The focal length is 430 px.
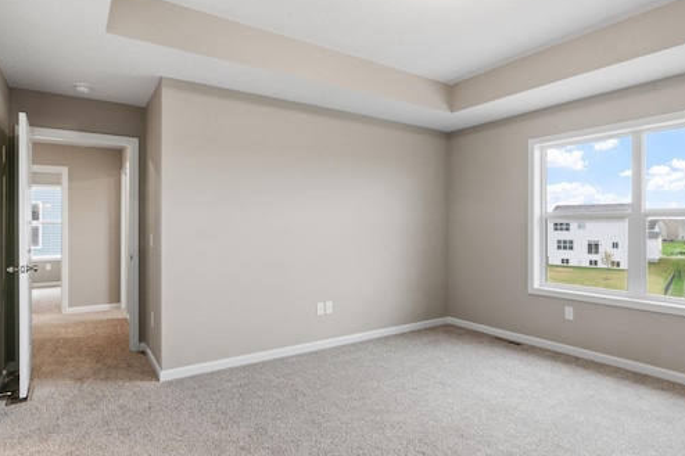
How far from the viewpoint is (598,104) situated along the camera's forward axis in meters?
3.78

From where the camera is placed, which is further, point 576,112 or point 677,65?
point 576,112

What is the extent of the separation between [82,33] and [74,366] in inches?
109

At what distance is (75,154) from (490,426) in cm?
630

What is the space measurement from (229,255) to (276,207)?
0.62 m

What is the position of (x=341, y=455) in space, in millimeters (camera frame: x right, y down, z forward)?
(0, 1226, 2361)

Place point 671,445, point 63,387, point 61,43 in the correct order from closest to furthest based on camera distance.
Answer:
point 671,445 < point 61,43 < point 63,387

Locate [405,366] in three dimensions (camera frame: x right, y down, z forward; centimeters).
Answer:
(56, 121, 377)

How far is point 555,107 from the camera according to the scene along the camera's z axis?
13.5 feet

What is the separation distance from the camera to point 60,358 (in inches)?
163

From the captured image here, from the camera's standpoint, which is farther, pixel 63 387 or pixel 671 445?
pixel 63 387

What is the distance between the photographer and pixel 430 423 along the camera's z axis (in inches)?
107

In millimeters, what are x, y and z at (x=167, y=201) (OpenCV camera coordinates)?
(-1408, -214, 3550)

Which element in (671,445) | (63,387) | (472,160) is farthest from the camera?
(472,160)

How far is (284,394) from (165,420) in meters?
0.80

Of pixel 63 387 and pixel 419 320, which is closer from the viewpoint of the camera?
pixel 63 387

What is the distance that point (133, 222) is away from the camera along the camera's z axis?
435 centimetres

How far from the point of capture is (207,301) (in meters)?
3.73

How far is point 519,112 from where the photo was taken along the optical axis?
4.37 meters

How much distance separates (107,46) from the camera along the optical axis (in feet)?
9.62

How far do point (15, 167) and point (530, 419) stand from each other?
167 inches

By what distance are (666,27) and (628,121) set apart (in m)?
0.98

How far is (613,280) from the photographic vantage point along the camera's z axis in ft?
12.6
